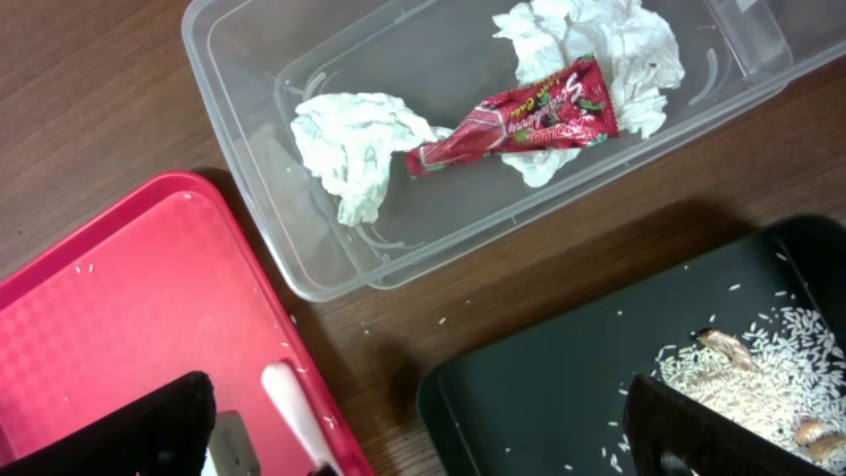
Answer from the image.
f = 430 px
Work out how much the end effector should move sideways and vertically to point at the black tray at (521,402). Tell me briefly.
Shift 70 mm right and 158 mm down.
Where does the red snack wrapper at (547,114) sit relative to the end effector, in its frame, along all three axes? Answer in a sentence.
Move the gripper 80 mm right, 29 mm up and 208 mm forward.
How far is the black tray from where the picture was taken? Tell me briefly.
299 mm.
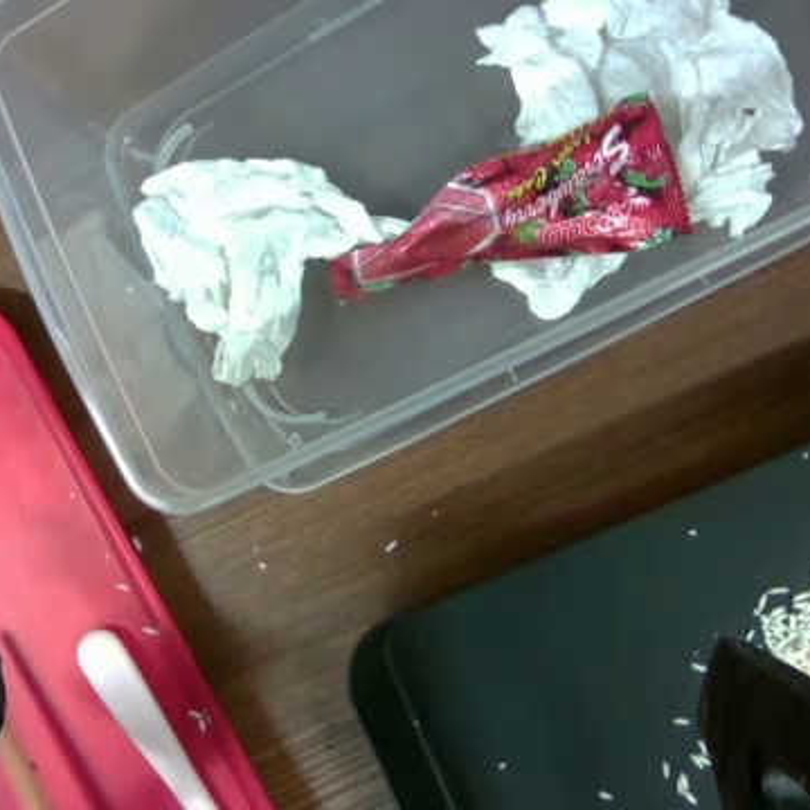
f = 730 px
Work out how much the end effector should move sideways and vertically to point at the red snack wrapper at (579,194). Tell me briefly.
Shift 83 mm right and 29 mm up.
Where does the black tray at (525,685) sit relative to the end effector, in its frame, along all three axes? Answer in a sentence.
Move the gripper 70 mm right, 158 mm down and 152 mm forward.
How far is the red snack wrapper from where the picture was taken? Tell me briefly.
270 mm.
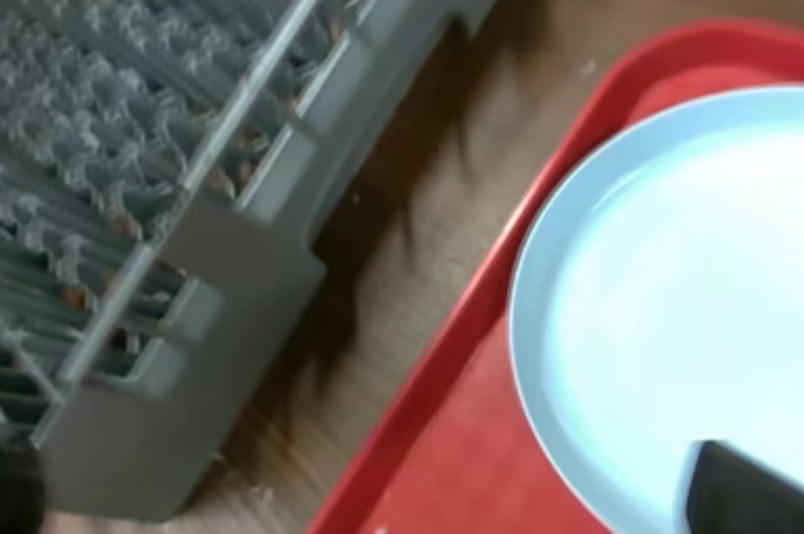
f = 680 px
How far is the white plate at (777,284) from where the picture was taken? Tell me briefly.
259 mm.
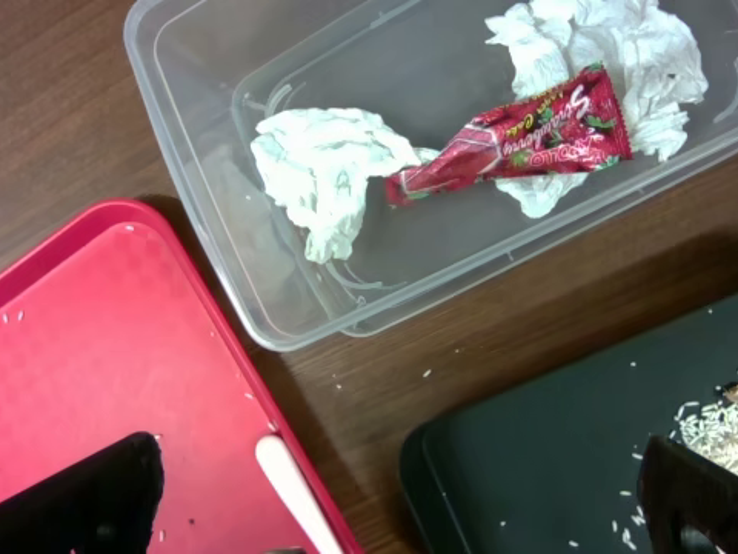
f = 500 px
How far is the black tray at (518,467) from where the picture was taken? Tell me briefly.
299 mm.
